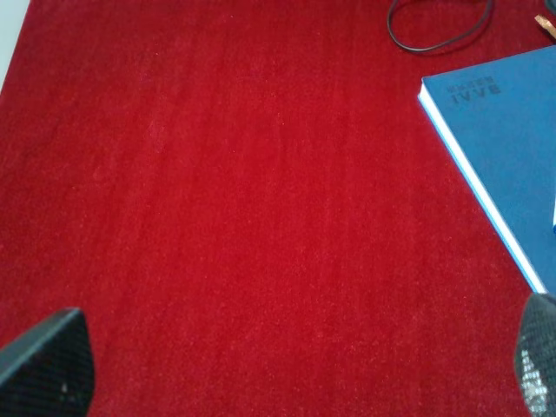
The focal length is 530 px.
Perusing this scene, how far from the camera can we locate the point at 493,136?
401 mm

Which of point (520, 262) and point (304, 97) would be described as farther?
point (304, 97)

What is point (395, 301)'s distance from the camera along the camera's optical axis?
358 mm

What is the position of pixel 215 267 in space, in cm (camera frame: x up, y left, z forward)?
(-4.4, 4.5, 37.7)

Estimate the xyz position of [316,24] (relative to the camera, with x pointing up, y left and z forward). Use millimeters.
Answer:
(169, -37, 495)

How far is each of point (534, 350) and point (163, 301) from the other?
11.37 inches

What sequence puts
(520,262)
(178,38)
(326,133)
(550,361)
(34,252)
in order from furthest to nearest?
(178,38)
(326,133)
(34,252)
(520,262)
(550,361)

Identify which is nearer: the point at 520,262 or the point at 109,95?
the point at 520,262

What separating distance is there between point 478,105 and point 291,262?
0.19 m

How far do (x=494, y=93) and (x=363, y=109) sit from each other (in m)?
0.10

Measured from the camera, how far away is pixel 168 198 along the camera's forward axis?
408mm

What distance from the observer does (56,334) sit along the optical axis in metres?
0.10

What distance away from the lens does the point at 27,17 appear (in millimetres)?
518

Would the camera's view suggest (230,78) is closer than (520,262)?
No

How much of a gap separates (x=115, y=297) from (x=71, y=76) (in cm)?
22.1

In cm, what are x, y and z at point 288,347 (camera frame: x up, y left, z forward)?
(-9.2, -0.7, 34.7)

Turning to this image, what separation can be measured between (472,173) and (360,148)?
0.09 meters

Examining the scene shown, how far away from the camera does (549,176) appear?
0.38 m

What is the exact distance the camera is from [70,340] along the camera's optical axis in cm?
10.6

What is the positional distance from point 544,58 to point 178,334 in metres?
0.36

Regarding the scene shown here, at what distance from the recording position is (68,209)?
407mm

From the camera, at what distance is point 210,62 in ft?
1.57

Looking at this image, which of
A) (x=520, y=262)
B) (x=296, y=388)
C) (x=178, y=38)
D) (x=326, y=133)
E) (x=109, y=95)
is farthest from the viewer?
(x=178, y=38)
